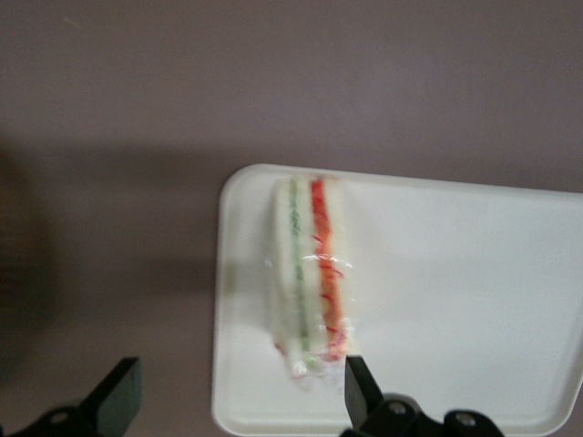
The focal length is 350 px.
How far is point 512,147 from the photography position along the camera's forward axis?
306mm

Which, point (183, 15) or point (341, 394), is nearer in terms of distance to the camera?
point (183, 15)

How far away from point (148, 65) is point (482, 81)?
10.43 inches

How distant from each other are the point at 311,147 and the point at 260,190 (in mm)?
55

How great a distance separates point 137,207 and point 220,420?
8.65 inches

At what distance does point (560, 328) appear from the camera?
359 mm

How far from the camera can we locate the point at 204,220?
29.6 centimetres

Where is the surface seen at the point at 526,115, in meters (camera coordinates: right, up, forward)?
(0.198, 0.092, 0.300)

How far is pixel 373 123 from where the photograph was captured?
289 millimetres

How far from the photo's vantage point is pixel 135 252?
0.296 metres

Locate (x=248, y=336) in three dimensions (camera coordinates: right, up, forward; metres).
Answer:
(-0.042, -0.104, 0.324)

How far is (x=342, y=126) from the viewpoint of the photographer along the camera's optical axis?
0.287 metres

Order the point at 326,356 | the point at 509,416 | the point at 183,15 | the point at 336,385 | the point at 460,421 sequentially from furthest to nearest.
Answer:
the point at 509,416, the point at 336,385, the point at 183,15, the point at 326,356, the point at 460,421

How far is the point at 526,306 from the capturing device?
1.141 ft

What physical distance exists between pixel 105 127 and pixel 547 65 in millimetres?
360

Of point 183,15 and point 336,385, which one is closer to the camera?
point 183,15

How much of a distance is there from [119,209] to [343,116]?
19.7cm

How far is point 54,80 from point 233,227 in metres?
0.170

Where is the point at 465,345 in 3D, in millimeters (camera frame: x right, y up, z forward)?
(172, -123, 352)

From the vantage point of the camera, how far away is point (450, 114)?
0.294 metres

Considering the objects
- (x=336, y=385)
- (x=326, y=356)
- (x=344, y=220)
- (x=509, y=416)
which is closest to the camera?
(x=326, y=356)

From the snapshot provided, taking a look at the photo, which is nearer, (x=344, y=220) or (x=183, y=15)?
(x=183, y=15)

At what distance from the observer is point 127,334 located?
31.4cm
